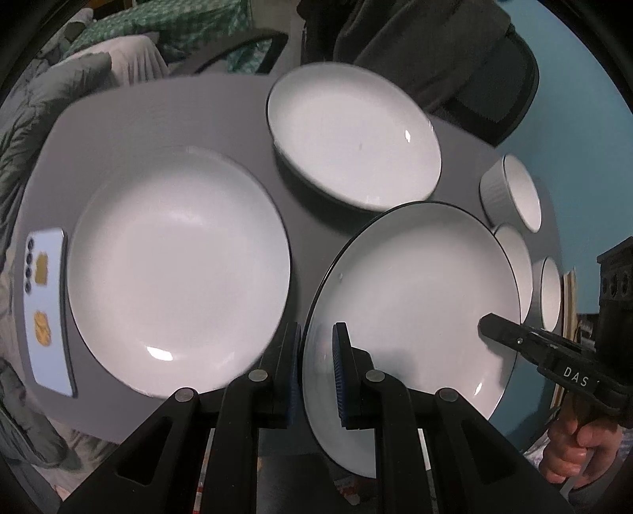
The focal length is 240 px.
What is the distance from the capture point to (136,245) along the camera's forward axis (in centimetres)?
13.4

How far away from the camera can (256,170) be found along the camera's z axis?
16.4cm

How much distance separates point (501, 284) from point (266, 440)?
0.21 metres

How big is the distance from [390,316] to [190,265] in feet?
0.44

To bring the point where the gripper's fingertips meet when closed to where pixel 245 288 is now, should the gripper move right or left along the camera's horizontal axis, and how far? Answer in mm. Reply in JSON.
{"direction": "left", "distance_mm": 44}

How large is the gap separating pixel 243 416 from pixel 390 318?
113 millimetres

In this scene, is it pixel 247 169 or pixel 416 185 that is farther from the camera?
pixel 416 185

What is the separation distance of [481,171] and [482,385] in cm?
27.3

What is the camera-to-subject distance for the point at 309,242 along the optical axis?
169mm

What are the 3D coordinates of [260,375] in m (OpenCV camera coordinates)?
(-0.018, 0.037, 0.074)

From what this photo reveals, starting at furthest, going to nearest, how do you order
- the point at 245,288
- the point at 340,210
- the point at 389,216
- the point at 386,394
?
the point at 340,210
the point at 245,288
the point at 389,216
the point at 386,394

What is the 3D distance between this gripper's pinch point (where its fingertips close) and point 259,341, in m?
0.04

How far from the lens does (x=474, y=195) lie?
9.43 inches

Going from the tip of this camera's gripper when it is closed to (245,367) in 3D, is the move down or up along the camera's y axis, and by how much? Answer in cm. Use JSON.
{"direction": "down", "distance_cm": 3.0}

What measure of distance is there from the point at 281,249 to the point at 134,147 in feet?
0.50

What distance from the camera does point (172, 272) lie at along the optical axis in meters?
0.14

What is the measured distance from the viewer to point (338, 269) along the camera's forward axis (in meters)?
0.13

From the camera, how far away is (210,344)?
14.1cm

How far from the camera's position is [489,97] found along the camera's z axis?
49.2cm

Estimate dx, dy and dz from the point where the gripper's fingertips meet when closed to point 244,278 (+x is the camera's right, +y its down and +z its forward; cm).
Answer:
(-4.5, -2.7, 2.2)

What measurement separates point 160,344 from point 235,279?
6.9cm

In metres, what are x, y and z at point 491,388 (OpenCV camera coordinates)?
(0.132, 0.091, 0.128)

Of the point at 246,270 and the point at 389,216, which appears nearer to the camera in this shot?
the point at 389,216

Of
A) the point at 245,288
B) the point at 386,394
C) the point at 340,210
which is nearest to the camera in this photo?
the point at 386,394

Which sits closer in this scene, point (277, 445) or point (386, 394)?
point (386, 394)

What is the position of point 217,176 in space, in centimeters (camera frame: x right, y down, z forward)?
(-7.0, -6.4, 15.5)

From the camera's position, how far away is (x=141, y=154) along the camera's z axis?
0.456 ft
